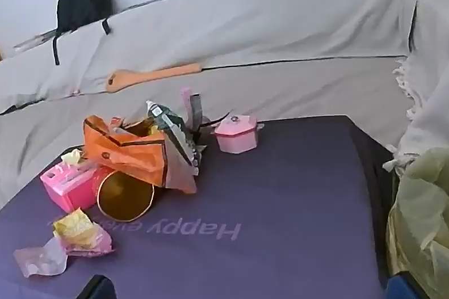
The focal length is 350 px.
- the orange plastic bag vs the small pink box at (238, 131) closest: orange plastic bag
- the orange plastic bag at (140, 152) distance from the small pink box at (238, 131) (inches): 7
